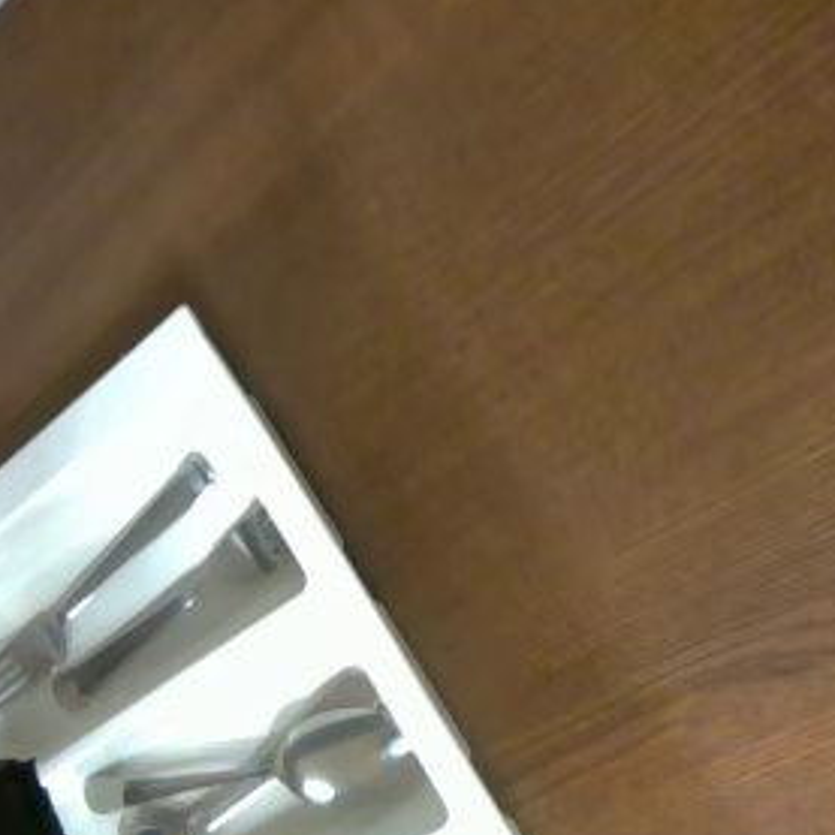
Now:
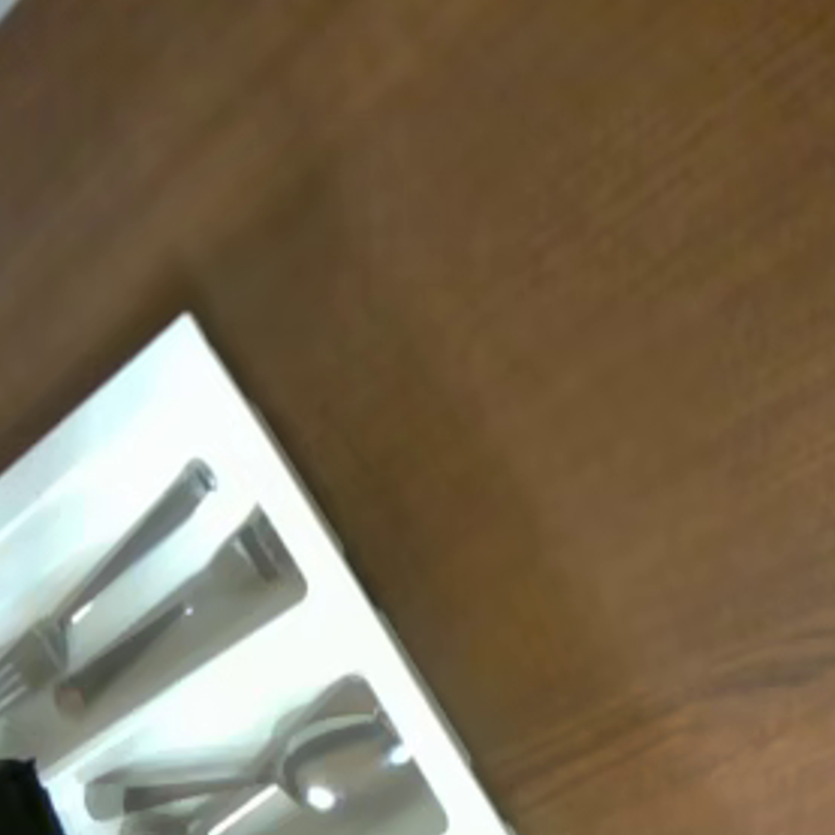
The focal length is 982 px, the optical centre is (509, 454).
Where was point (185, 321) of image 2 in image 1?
[182, 313]
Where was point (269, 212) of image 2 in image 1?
[266, 204]
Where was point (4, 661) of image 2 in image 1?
[3, 655]
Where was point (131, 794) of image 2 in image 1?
[130, 787]
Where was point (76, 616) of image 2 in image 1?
[75, 609]
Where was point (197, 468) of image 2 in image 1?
[195, 462]
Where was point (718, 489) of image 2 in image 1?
[717, 481]
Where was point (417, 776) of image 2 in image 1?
[416, 768]
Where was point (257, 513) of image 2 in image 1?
[256, 506]
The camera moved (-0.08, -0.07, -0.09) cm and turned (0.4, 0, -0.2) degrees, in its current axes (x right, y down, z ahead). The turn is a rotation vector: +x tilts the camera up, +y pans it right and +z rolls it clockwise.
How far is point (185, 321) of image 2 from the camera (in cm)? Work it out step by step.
Same point in image 1: (182, 313)
Lens distortion: small
With the camera's turn undone = (182, 313) rotated by (-0.4, 0, 0.2) degrees = (183, 319)
Disparity in x = 183 − 185 = -2 px, too small to triangulate
Estimated depth ≈ 36.7 cm
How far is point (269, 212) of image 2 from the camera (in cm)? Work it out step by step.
Same point in image 1: (266, 204)
Lens distortion: small
With the camera's turn undone = (266, 204) rotated by (-0.4, 0, 0.2) degrees = (267, 210)
Disparity in x = 267 − 269 = -2 px, too small to triangulate
Estimated depth ≈ 40.6 cm
